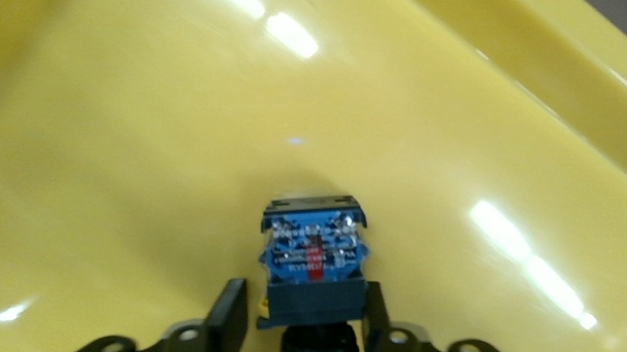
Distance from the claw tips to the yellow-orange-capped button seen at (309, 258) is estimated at 4 cm.
